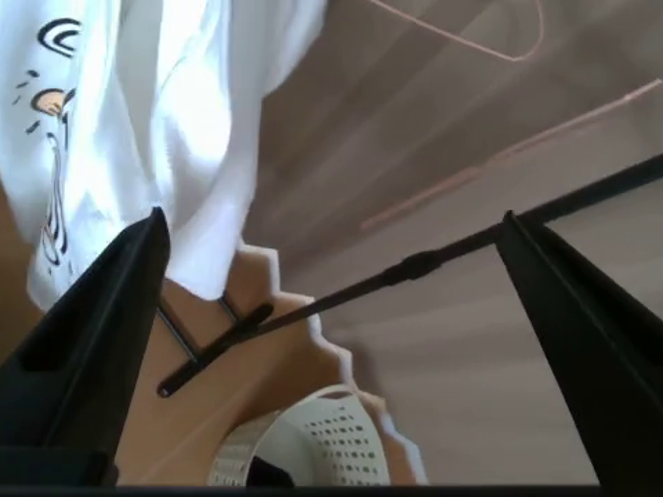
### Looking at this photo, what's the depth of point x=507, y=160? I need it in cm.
Its depth is about 75.9 cm.

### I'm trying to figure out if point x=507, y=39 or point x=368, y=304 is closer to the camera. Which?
That would be point x=507, y=39.

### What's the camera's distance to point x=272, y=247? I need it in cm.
It's roughly 140.3 cm from the lens.

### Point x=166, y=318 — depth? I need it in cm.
Estimated at 119.8 cm.

